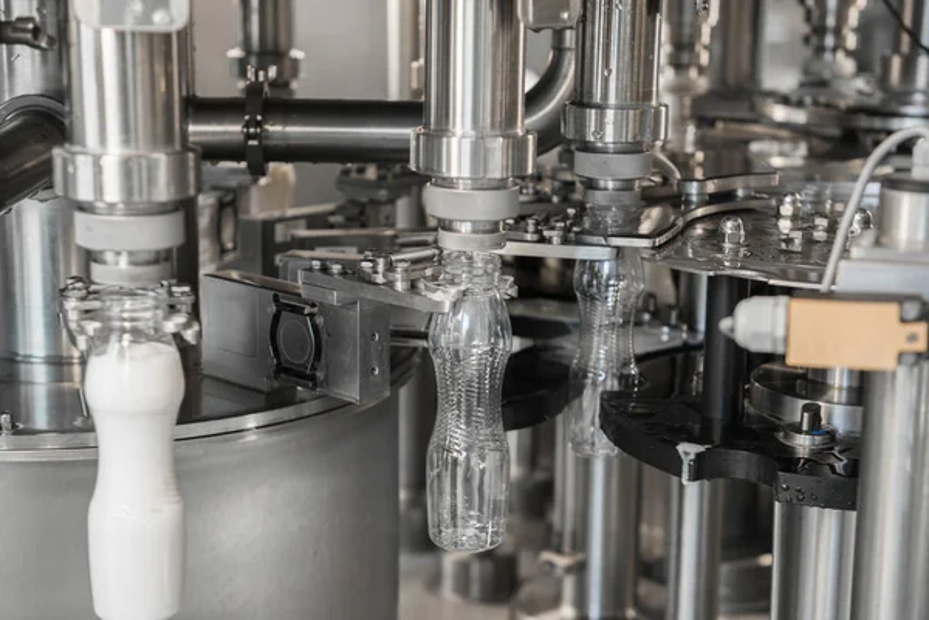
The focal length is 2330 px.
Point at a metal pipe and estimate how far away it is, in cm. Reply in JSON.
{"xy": [363, 121], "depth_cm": 173.2}
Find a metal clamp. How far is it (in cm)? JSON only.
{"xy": [254, 123], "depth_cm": 174.3}
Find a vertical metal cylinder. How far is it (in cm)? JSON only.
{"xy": [722, 358], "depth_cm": 163.0}
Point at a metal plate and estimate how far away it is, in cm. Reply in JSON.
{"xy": [747, 254], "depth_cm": 157.7}
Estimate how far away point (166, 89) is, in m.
1.34
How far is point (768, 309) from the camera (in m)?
1.31
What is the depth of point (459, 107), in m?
1.45
